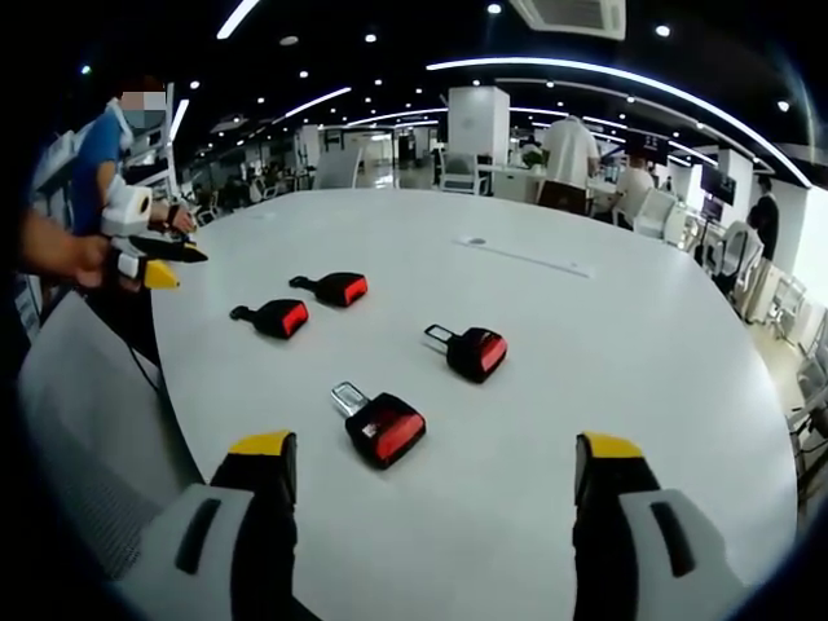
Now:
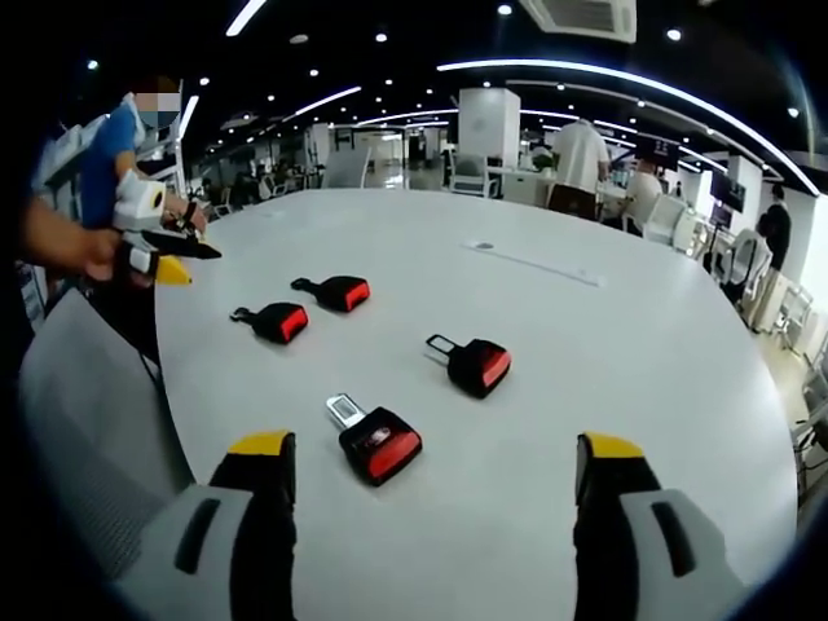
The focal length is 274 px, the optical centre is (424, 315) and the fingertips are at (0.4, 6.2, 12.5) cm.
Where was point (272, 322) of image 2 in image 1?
[273, 318]
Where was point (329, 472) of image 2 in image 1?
[335, 457]
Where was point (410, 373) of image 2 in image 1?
[411, 361]
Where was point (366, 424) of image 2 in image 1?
[371, 410]
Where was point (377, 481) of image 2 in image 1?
[384, 464]
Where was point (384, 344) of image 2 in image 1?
[384, 336]
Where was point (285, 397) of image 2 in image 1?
[287, 391]
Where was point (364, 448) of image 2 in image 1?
[370, 432]
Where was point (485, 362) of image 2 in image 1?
[482, 349]
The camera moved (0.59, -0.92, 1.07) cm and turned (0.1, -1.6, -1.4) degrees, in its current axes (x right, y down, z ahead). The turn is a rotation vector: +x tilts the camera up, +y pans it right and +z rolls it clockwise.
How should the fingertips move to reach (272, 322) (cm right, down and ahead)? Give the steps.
Same point in image 1: (273, 318)
Lens distortion: large, but it mostly cancels out here
With the camera's turn undone = (273, 318) rotated by (-0.1, 1.6, 1.4) degrees = (283, 315)
Disparity in x = 283 - 272 = 11 px
Pixels from centre = 283 - 424 = -141 px
Depth = (focal length · move right - pixels from centre · move ahead) / disparity = (274 · 0.59 - (-141) · 1.07) / 11 = (161.66 - (-150.87)) / 11 = 312.53 / 11 = 28.4 cm
Right of the camera ≈ -17.7 cm
Down from the camera ≈ 0.8 cm
From the fingertips = (right, down, depth) - fingertips = (-17.7, 0.8, 28.4) - (0.4, 6.2, 12.5) = (-18.1, -5.4, 15.9) cm
Between the fingers? no
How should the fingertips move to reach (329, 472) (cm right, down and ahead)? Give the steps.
Same point in image 1: (335, 457)
Lens distortion: too large to triangulate
Depth by eye ≈ 17.7 cm
Right of the camera ≈ -7.3 cm
Down from the camera ≈ 12.1 cm
From the fingertips = (right, down, depth) - fingertips = (-7.3, 12.1, 17.7) - (0.4, 6.2, 12.5) = (-7.7, 5.9, 5.2) cm
Between the fingers? no
